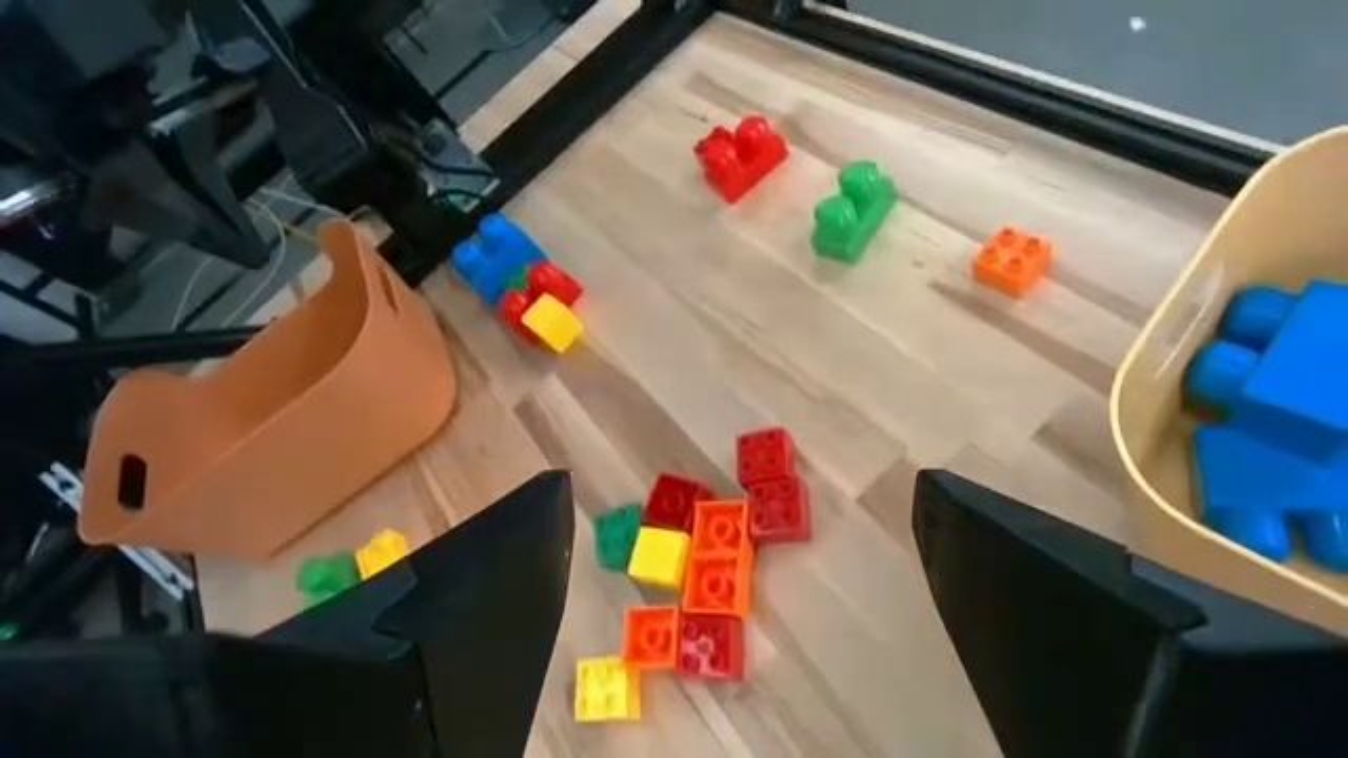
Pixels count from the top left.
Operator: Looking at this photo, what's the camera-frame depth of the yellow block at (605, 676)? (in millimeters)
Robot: 383 millimeters.
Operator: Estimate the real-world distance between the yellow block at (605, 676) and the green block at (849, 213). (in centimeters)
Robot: 32.6 centimeters.
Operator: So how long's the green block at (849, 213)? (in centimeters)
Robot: 7.0 centimeters.
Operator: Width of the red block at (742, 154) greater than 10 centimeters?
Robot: No.
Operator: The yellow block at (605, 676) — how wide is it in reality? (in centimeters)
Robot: 3.7 centimeters.
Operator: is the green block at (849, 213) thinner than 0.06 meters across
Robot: Yes.
